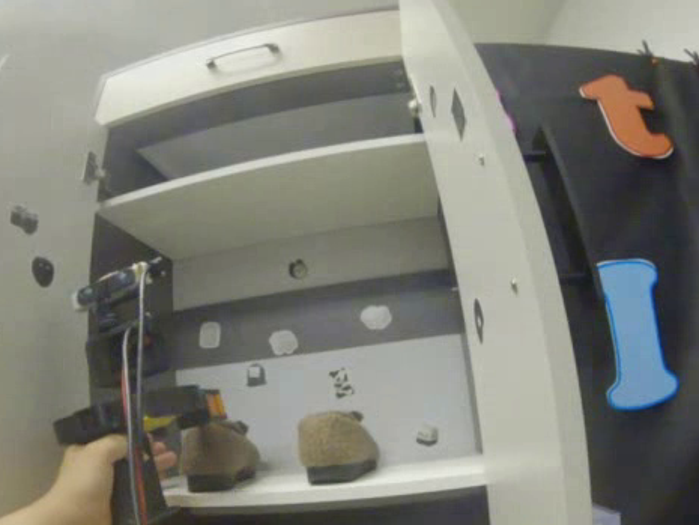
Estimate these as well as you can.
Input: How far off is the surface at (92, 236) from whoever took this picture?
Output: Roughly 60.6 cm.
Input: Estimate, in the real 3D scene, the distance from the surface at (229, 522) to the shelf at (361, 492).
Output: Roughly 39.9 cm.
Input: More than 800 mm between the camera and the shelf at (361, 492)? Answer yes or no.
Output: No.
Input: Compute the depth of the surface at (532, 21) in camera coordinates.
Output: Roughly 195.5 cm.
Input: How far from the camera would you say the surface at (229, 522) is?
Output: Roughly 67.6 cm.
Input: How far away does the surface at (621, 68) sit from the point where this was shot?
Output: Roughly 98.3 cm.
